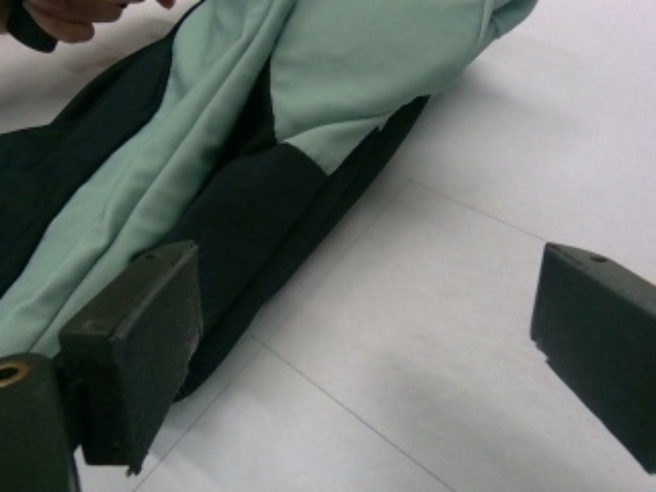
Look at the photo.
The green cloth at (302,113) appears at a camera distance of 175 millimetres.
The segment joining the spot at pixel (331,384) and the green cloth at (302,113) has a length of 103 millimetres.
Measured point to point, the spot at pixel (222,294) and the spot at pixel (415,238) are 81 millimetres apart.
Given the spot at pixel (425,126) and the spot at pixel (415,238), the farther one from the lens is the spot at pixel (425,126).
